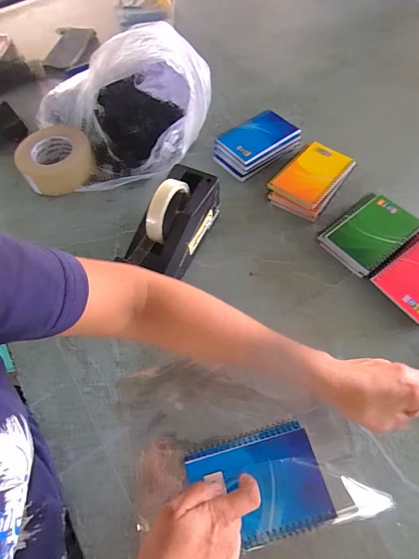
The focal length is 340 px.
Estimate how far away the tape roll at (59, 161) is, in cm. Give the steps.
Edges: (14, 161), (94, 161)
Real span ≈ 15.2 cm
Span in pixels = 94 − 14 = 80 px
Distance = focal length × real span ÷ span in pixels = 340 × 15.2 ÷ 80 = 64.6 cm
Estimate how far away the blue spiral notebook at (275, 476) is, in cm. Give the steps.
Edges: (187, 481), (309, 439)
Real span ≈ 12.8 cm
Span in pixels = √((309 − 187)² + (481 − 439)²) = 129 px
Distance = focal length × real span ÷ span in pixels = 340 × 12.8 ÷ 129 = 33.7 cm
